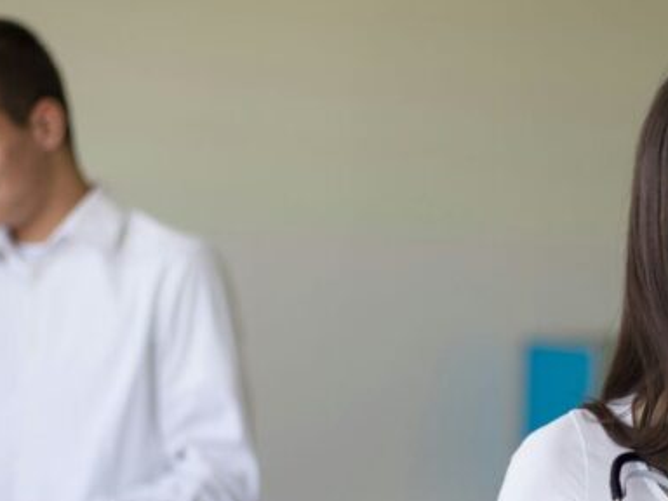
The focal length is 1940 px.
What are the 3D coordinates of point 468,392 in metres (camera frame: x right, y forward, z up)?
(0.42, 6.12, -0.45)

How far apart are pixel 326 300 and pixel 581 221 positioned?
97cm

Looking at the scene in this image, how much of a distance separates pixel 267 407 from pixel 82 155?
935mm

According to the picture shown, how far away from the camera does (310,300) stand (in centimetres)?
583

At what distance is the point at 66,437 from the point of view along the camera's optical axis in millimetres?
2942

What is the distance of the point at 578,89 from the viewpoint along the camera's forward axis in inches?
246

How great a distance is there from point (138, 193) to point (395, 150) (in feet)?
2.78

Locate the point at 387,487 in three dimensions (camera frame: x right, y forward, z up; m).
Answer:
(0.16, 5.99, -0.73)

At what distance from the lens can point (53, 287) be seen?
2977mm

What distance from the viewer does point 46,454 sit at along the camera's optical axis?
9.65 feet

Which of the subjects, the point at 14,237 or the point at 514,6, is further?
the point at 514,6

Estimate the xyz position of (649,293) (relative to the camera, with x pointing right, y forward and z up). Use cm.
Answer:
(30, 181, -4)

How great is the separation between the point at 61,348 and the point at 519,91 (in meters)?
3.41

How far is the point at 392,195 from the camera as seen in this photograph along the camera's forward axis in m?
5.95

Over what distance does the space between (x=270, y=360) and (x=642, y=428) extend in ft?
13.2

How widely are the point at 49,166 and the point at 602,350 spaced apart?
3.20 meters

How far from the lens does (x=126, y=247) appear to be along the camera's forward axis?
3.00 metres

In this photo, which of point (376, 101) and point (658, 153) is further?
point (376, 101)

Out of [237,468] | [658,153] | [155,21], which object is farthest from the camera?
[155,21]

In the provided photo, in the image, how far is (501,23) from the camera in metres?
6.10

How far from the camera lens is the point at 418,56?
5975mm

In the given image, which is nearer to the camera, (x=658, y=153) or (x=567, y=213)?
(x=658, y=153)

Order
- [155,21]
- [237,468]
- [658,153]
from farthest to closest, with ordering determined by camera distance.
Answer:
[155,21] → [237,468] → [658,153]
